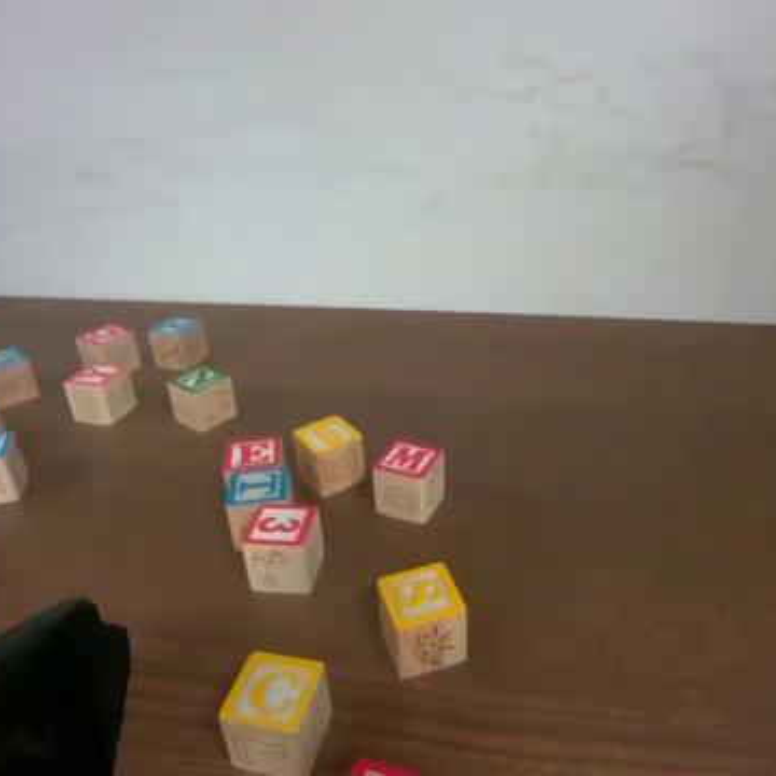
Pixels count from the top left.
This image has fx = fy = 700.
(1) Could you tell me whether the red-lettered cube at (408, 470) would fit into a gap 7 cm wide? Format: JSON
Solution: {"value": true}
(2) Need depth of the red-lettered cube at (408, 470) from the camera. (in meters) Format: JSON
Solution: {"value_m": 0.370}
